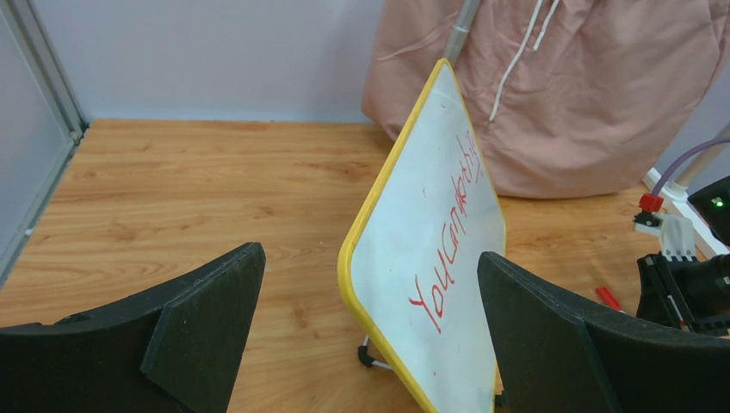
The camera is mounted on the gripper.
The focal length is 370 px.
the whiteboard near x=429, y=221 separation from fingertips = 16.8 cm.
